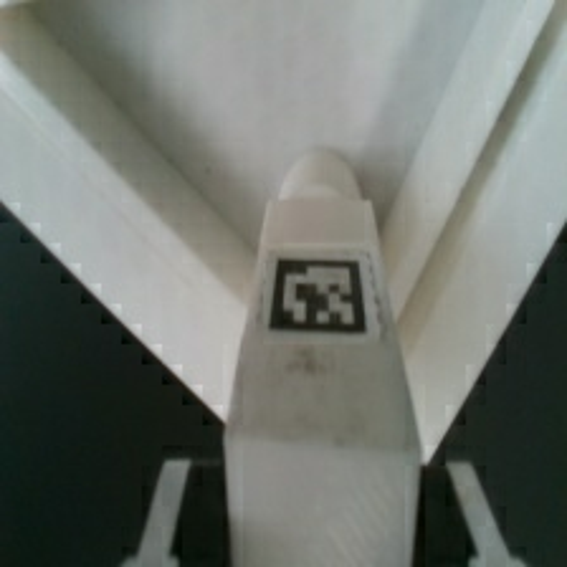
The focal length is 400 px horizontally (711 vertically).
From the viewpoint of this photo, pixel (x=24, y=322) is 172 mm away.
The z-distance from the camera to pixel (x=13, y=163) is 128 mm.
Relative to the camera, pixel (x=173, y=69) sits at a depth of 143 mm.
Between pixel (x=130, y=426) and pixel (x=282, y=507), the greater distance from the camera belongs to pixel (x=130, y=426).
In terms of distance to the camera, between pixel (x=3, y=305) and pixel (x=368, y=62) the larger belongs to pixel (x=3, y=305).
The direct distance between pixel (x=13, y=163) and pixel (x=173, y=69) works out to 54 mm.
